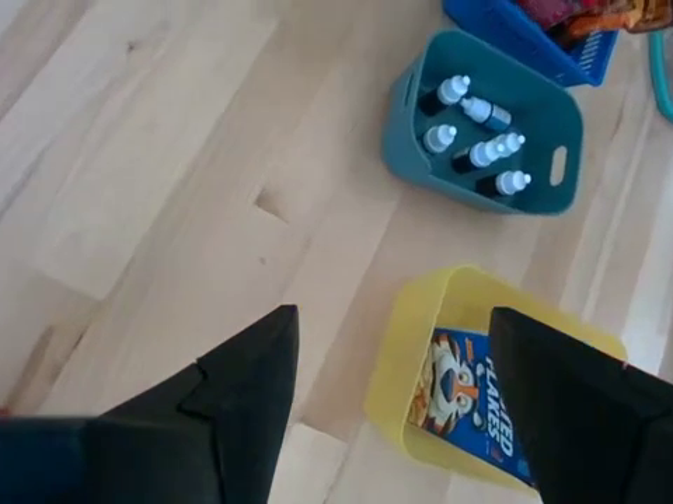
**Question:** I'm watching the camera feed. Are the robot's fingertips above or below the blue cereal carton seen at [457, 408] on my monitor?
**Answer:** above

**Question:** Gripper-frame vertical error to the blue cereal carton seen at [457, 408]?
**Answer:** down: 142 millimetres

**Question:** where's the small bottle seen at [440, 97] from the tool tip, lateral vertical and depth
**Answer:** right: 53 millimetres / up: 43 millimetres / forward: 267 millimetres

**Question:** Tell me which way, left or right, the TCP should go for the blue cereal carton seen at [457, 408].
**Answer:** right

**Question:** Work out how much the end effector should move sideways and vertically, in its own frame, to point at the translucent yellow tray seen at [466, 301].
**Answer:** right: 77 millimetres / down: 112 millimetres

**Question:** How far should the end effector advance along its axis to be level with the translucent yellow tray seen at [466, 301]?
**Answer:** around 233 millimetres

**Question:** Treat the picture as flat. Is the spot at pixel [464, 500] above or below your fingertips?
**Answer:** below

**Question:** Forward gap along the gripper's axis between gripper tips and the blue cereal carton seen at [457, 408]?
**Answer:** around 142 millimetres

